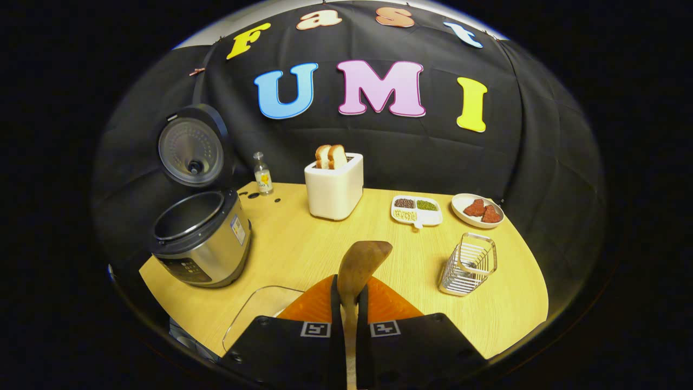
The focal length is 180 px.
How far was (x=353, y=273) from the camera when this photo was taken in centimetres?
10.0

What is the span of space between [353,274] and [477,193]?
0.89 metres

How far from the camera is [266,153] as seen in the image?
0.72 m

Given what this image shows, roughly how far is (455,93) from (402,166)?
467 mm

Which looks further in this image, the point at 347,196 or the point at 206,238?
the point at 347,196

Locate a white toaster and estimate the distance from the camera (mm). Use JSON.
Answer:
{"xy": [333, 187], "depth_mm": 424}

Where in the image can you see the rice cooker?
(201, 242)

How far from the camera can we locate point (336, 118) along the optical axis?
63.2 cm

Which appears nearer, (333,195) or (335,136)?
(333,195)

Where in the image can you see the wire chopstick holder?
(469, 264)

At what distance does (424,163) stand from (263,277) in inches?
28.43

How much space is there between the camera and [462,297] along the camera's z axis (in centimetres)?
21.4

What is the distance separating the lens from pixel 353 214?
0.50 metres

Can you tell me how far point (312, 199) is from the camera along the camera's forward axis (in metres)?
0.47

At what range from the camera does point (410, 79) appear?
0.51m

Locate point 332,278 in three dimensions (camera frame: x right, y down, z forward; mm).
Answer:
(-12, 67, 120)

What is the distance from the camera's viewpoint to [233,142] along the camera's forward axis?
27.45 inches

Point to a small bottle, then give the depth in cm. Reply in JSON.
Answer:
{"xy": [263, 174], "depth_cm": 58.9}

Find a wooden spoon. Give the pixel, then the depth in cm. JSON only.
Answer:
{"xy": [361, 261], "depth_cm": 10.1}

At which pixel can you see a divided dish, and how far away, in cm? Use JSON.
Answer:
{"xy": [417, 210], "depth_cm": 48.7}

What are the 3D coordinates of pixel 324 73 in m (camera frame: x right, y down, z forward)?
(-0.099, -0.587, 0.531)

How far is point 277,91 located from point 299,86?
0.10 meters

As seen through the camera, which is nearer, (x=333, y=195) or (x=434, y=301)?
(x=434, y=301)
